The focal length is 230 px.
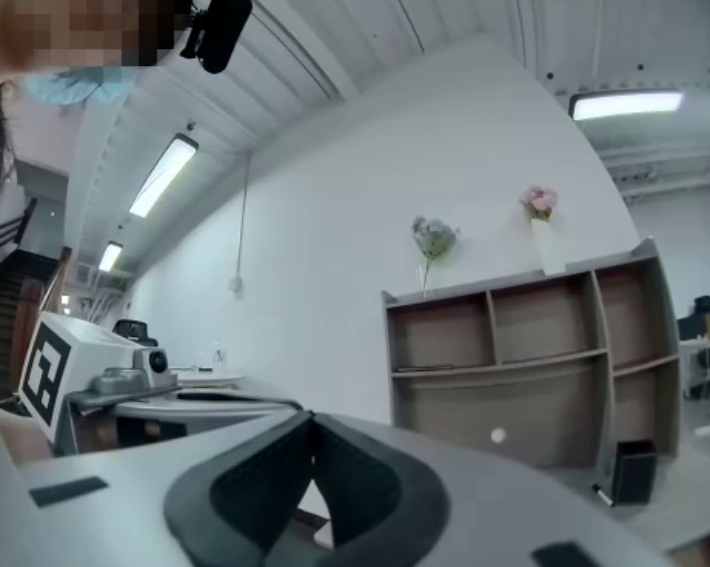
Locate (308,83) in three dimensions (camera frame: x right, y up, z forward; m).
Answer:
(-0.274, 1.387, 1.333)

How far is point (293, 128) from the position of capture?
1.506 meters

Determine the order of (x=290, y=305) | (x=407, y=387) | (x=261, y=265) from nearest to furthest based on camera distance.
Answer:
(x=407, y=387)
(x=290, y=305)
(x=261, y=265)

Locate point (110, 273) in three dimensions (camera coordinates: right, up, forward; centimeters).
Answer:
(-389.1, 24.5, 256.0)

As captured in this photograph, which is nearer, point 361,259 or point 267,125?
point 361,259

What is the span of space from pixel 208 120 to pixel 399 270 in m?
1.794

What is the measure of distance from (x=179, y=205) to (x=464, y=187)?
264.8 centimetres

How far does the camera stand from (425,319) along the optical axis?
0.796 metres

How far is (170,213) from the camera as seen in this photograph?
2.128m

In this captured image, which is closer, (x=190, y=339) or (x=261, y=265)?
(x=261, y=265)

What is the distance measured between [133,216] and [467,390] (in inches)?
133.09

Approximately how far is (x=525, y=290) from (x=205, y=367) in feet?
5.818

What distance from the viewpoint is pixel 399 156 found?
1.029 meters

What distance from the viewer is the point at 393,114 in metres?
1.108

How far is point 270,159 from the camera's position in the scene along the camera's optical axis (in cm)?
153.6

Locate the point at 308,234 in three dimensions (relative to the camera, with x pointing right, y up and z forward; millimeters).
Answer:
(-233, 251, 1167)

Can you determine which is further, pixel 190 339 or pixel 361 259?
pixel 190 339

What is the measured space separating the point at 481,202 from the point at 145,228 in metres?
3.378

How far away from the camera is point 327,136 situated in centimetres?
130.1

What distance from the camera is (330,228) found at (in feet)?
3.650

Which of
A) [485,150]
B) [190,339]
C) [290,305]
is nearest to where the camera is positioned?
[485,150]

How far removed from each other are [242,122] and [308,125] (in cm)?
56.1

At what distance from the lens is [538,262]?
0.692 metres
